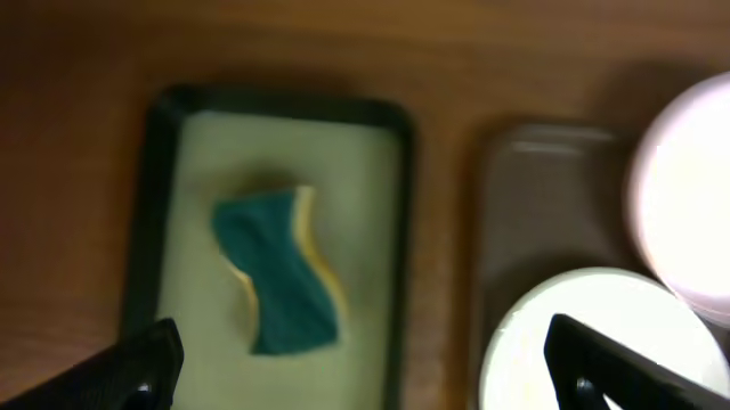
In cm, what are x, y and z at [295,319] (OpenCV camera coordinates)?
(-4.8, 7.7, 25.2)

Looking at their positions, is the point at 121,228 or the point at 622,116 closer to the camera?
the point at 121,228

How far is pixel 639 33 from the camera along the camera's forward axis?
32.1cm

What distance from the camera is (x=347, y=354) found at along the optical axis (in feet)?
0.914

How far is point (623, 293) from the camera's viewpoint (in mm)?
288

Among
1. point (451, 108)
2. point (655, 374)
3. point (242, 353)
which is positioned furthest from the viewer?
point (451, 108)

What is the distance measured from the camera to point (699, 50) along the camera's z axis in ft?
1.058

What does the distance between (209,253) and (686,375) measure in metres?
0.384

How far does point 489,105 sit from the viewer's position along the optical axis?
0.306 metres

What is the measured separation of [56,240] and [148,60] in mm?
156

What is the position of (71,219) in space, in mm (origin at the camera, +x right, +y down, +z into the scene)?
(-225, 10, 279)

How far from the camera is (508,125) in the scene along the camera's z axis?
0.305m

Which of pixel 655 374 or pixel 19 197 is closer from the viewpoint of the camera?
pixel 655 374

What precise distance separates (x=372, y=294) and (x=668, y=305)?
9.08 inches

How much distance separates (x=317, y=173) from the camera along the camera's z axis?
290mm

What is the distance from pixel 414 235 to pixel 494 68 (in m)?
0.156

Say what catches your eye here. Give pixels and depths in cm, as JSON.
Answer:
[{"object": "sponge", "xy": [280, 273], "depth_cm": 25.3}, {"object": "plate", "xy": [526, 362], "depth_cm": 28.9}, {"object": "tray", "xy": [536, 205], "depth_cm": 30.1}]

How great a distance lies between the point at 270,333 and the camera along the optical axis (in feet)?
0.817
